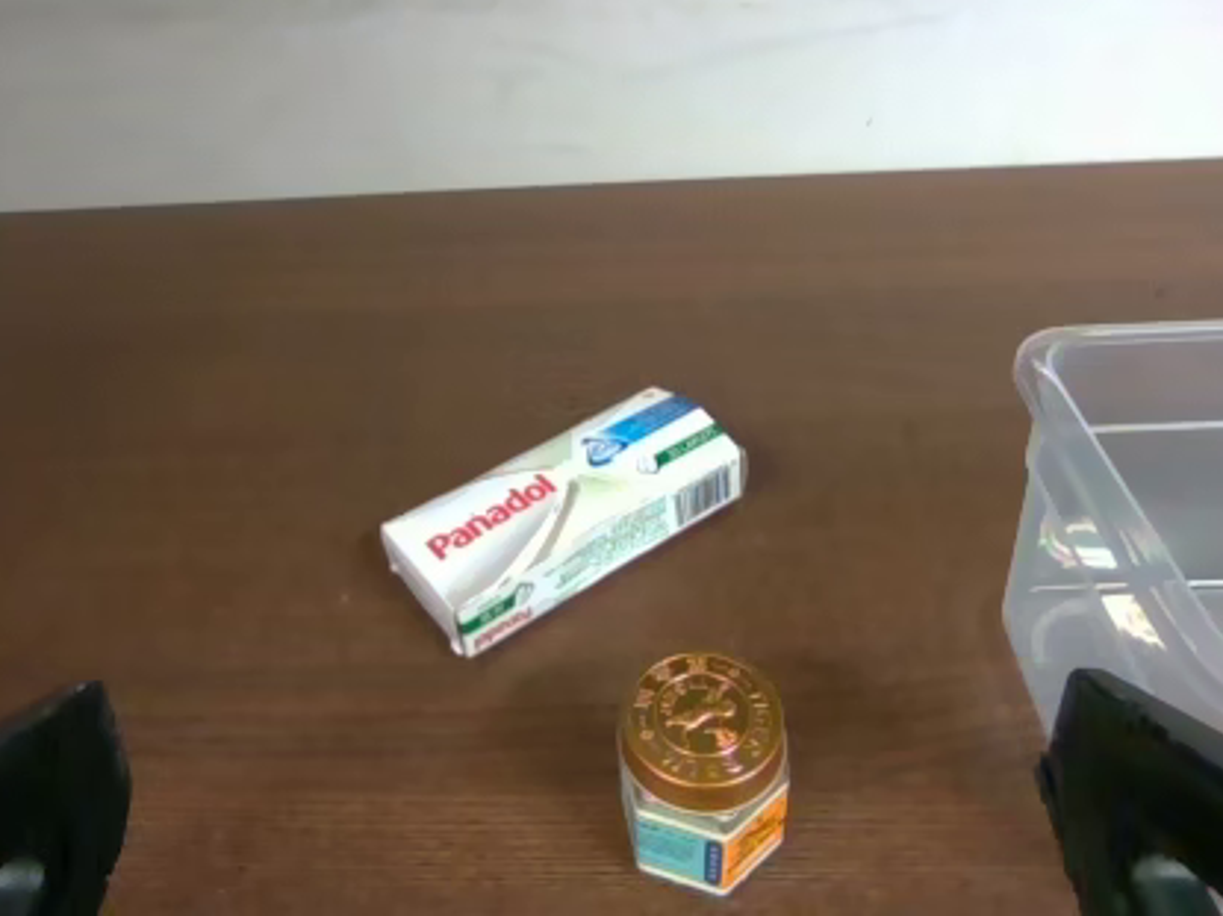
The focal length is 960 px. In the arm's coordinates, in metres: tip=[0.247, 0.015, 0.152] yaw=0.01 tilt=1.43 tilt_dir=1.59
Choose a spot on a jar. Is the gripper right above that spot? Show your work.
Jar: pixel (699, 723)
Spot straight below the gripper: below the image
Offset right in the image: about 0.019 m
Offset up in the image: about 0.081 m
Image right, in the arm's axes = (cos(yaw), sin(yaw)) = (cos(0.01), sin(0.01)) = (1.000, 0.010)
Image up, in the arm's axes = (-sin(yaw), cos(yaw)) = (-0.010, 1.000)
Move = offset right * image right + offset up * image up = 0.019 * (1.000, 0.010) + 0.081 * (-0.010, 1.000) = (0.018, 0.081) m
New position = tip + move = (0.247, 0.015) + (0.018, 0.081) = (0.265, 0.096) m
Length of the move = sqrt(0.018^2 + 0.081^2) = 0.083 m
Lined up (within 0.02 m)? 0.083 >= 0.02, so no
